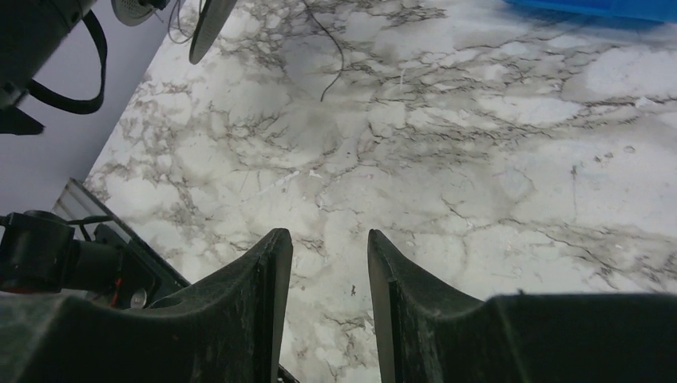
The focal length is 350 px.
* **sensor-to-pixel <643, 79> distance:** 0.25 metres
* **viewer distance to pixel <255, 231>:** 0.38 metres
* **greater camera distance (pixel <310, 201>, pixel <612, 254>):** Pixel <310, 201>
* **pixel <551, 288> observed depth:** 0.23 metres
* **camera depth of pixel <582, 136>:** 0.25 metres
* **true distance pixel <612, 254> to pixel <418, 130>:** 0.18 metres
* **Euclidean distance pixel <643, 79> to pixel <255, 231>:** 0.36 metres
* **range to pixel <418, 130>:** 0.32 metres
